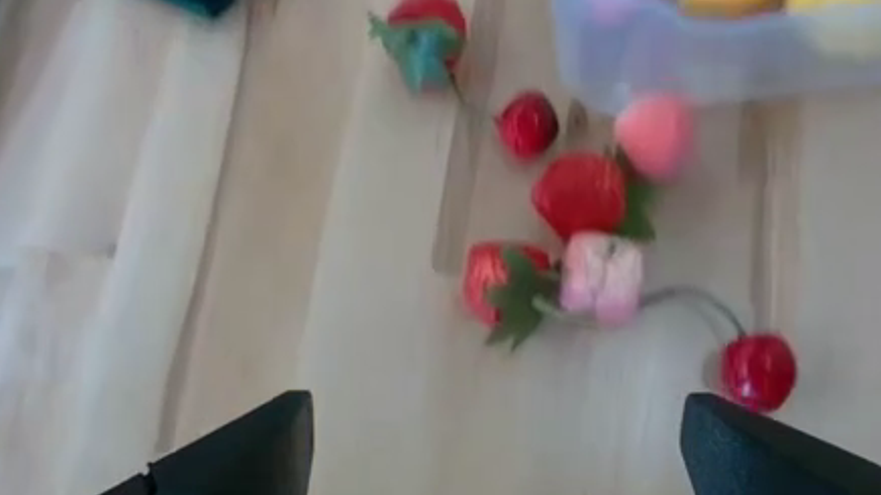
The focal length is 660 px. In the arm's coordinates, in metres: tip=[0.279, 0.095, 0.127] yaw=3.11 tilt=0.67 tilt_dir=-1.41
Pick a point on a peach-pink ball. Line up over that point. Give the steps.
Peach-pink ball: at (657, 120)
Spot straight below the gripper: (526, 468)
Offset right in the picture ≈ 0.050 m
Offset up in the picture ≈ 0.114 m
Picture right, in the arm's axes = (cos(yaw), sin(yaw)) = (cos(3.11), sin(3.11)) = (-1.000, 0.032)
Picture up, in the arm's axes = (-sin(yaw), cos(yaw)) = (-0.032, -1.000)
Move = offset right * picture right + offset up * picture up = 0.050 * (-1.000, 0.032) + 0.114 * (-0.032, -1.000) = (-0.054, -0.112) m
Target = tip + move = (0.279, 0.095) + (-0.054, -0.112) = (0.225, -0.017) m
Distance to move = sqrt((-0.054)^2 + (-0.112)^2) = 0.124 m
Already lined up (within 0.02 m)? 0.124 >= 0.02, so no
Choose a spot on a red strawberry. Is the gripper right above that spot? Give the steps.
Red strawberry: at (580, 190)
Spot straight below the gripper: (526, 468)
Offset right in the picture ≈ 0.023 m
Offset up in the picture ≈ 0.090 m
Picture right, in the arm's axes = (cos(yaw), sin(yaw)) = (cos(3.11), sin(3.11)) = (-1.000, 0.032)
Picture up, in the arm's axes = (-sin(yaw), cos(yaw)) = (-0.032, -1.000)
Move = offset right * picture right + offset up * picture up = 0.023 * (-1.000, 0.032) + 0.090 * (-0.032, -1.000) = (-0.026, -0.089) m
Target = tip + move = (0.279, 0.095) + (-0.026, -0.089) = (0.253, 0.006) m
Distance to move = sqrt((-0.026)^2 + (-0.089)^2) = 0.093 m
Lined up (within 0.02 m)? 0.093 >= 0.02, so no
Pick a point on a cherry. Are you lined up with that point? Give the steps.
Cherry: at (760, 366)
Spot straight below the gripper: (526, 468)
Offset right in the picture ≈ 0.076 m
Offset up in the picture ≈ 0.029 m
Picture right, in the arm's axes = (cos(yaw), sin(yaw)) = (cos(3.11), sin(3.11)) = (-1.000, 0.032)
Picture up, in the arm's axes = (-sin(yaw), cos(yaw)) = (-0.032, -1.000)
Move = offset right * picture right + offset up * picture up = 0.076 * (-1.000, 0.032) + 0.029 * (-0.032, -1.000) = (-0.077, -0.027) m
Target = tip + move = (0.279, 0.095) + (-0.077, -0.027) = (0.202, 0.068) m
Distance to move = sqrt((-0.077)^2 + (-0.027)^2) = 0.082 m
Lined up (within 0.02 m)? 0.082 >= 0.02, so no
